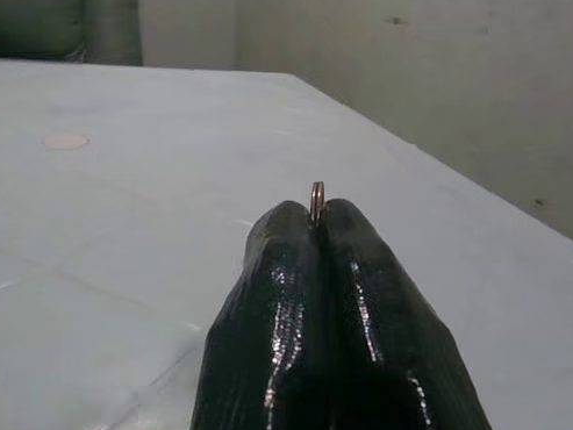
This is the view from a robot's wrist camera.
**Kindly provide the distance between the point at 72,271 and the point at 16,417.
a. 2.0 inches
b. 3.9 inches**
b. 3.9 inches

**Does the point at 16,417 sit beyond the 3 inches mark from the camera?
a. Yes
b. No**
a. Yes

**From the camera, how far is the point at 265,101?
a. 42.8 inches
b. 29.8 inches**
b. 29.8 inches

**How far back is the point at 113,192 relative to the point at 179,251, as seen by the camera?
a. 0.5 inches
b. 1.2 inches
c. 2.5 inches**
c. 2.5 inches

